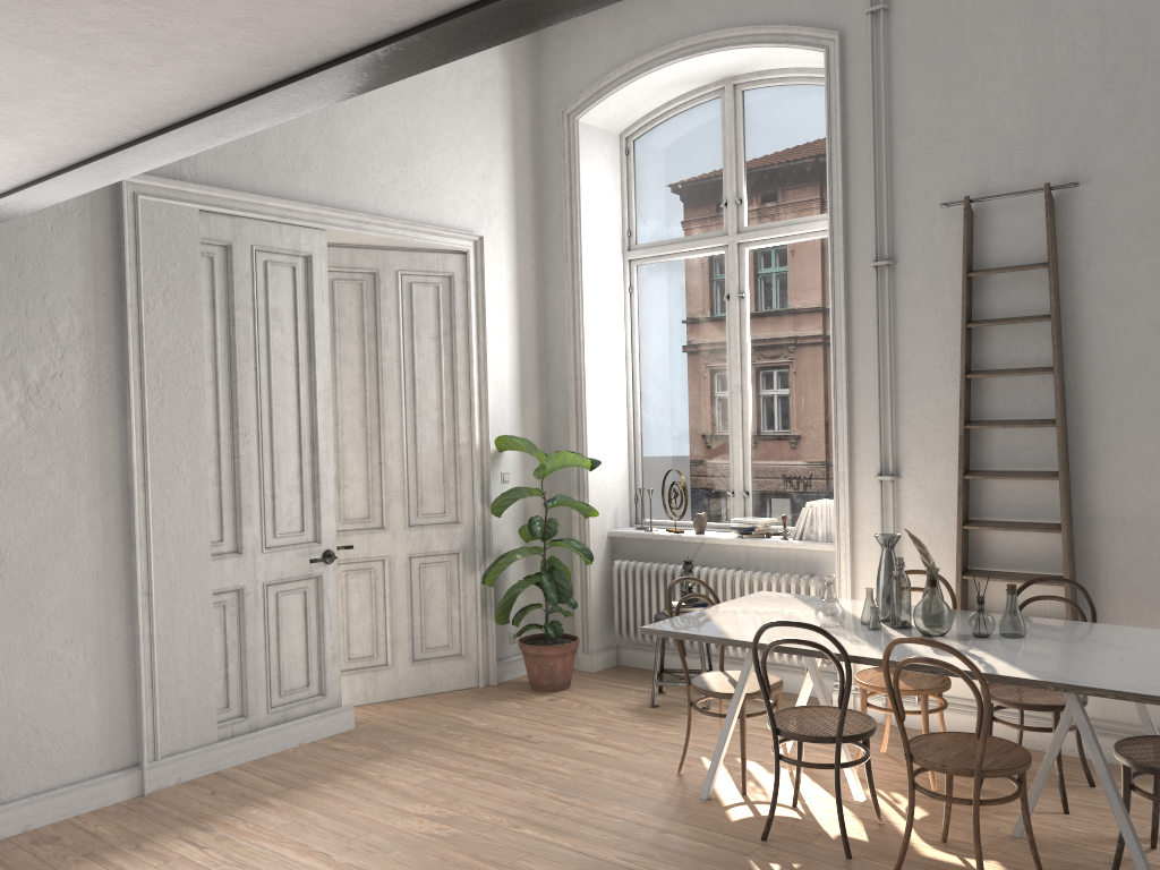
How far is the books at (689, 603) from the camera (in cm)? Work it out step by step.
Opposite edges: (673, 606), (709, 605)
Actual span ≈ 21.6 cm
Span in pixels = √((709 − 673)² + (606 − 605)²) = 36 px
Focal length ≈ 1000 px
Distance = focal length × actual span ÷ span in pixels = 1000 × 21.6 ÷ 36 = 600.0 cm
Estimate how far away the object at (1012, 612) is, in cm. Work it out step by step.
Opposite edges: (1010, 583), (1013, 638)
Actual span ≈ 22.4 cm
Span in pixels = √((1013 − 1010)² + (638 − 583)²) = 55 px
Distance = focal length × actual span ÷ span in pixels = 1000 × 22.4 ÷ 55 = 407.3 cm
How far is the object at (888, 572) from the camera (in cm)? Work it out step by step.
Opposite edges: (887, 533), (887, 622)
Actual span ≈ 39.9 cm
Span in pixels = 622 − 533 = 89 px
Distance = focal length × actual span ÷ span in pixels = 1000 × 39.9 ÷ 89 = 448.3 cm
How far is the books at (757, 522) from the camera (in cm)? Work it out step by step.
Opposite edges: (730, 523), (779, 521)
Actual span ≈ 31.3 cm
Span in pixels = √((779 − 730)² + (523 − 521)²) = 49 px
Distance = focal length × actual span ÷ span in pixels = 1000 × 31.3 ÷ 49 = 638.8 cm
